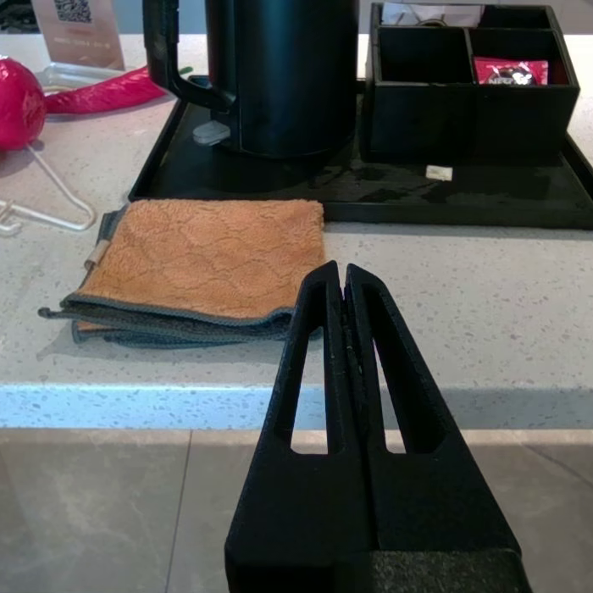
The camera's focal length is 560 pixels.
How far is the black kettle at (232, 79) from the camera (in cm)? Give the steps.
Real size ≈ 16.7 cm
Opposite edges: (152, 79), (355, 79)
Apparent size = 355 - 152 = 203 px
Depth = focal length * real size / apparent size = 560 * 16.7 / 203 = 46.1 cm
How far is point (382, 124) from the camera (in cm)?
46.7
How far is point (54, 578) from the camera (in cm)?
107.6
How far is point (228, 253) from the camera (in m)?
0.346
